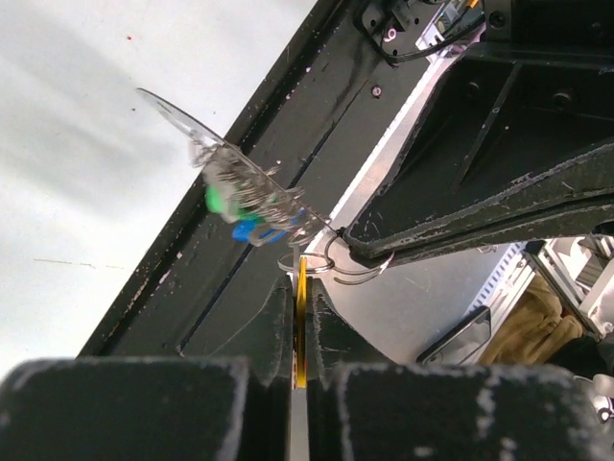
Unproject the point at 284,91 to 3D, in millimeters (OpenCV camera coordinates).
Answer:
(-21, -131, 389)

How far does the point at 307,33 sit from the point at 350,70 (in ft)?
0.186

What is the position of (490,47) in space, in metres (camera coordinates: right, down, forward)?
(0.064, -0.063, 0.143)

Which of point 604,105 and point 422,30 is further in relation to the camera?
point 422,30

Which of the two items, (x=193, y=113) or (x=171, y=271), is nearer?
(x=193, y=113)

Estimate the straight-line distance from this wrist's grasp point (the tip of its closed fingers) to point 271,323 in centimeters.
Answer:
5.4

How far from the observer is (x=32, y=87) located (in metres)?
0.289

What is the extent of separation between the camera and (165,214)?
370 millimetres

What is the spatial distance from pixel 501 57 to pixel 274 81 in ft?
0.913

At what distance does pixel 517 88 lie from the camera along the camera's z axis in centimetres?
13.2

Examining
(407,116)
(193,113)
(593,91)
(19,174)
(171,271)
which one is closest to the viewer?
(593,91)

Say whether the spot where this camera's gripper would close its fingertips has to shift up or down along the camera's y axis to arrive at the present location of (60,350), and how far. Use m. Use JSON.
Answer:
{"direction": "down", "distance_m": 0.086}

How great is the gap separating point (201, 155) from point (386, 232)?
0.272 metres

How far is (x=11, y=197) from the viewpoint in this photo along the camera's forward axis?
30.4cm

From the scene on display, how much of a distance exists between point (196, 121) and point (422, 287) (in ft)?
1.278

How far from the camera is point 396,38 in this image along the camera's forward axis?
1.376 feet

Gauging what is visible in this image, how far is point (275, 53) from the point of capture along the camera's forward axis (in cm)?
37.4

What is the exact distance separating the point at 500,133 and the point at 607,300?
0.936 meters

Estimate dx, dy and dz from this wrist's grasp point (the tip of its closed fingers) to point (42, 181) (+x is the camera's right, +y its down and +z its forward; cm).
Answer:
(-19.9, -5.6, 16.2)

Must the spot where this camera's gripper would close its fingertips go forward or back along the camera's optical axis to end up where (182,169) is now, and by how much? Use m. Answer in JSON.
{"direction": "forward", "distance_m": 0.215}

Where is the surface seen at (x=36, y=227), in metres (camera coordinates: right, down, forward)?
(-0.211, -0.003, 0.319)

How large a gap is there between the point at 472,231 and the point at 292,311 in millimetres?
65

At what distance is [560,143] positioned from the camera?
0.124 m

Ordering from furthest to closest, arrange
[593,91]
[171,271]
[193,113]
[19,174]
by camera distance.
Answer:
1. [171,271]
2. [193,113]
3. [19,174]
4. [593,91]

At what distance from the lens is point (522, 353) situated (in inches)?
37.65

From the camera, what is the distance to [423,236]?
0.429 feet

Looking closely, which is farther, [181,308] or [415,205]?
[181,308]
